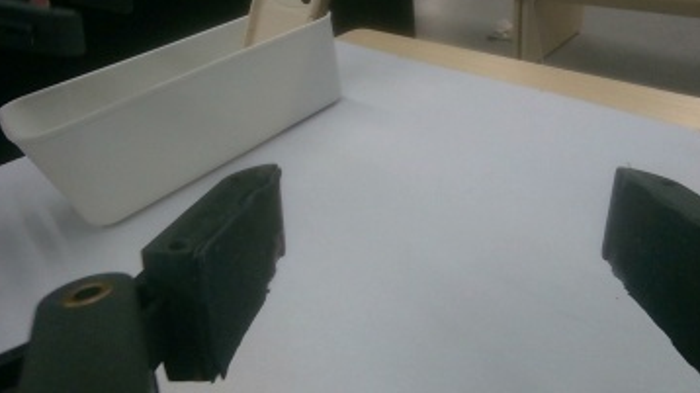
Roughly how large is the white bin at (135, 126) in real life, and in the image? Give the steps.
True size: about 25.5 cm
Opposite edges: (39, 169), (335, 63)
Apparent size = sqrt((335 - 39)^2 + (169 - 63)^2) = 314 px
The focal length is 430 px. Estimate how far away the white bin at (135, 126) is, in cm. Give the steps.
Distance from the camera = focal length * true size / apparent size = 430 * 25.5 / 314 = 34.9 cm
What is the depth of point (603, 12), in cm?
235.3
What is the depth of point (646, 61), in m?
1.892
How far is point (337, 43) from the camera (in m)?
0.612
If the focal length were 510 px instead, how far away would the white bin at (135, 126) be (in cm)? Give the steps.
Distance from the camera = focal length * true size / apparent size = 510 * 25.5 / 314 = 41.4 cm
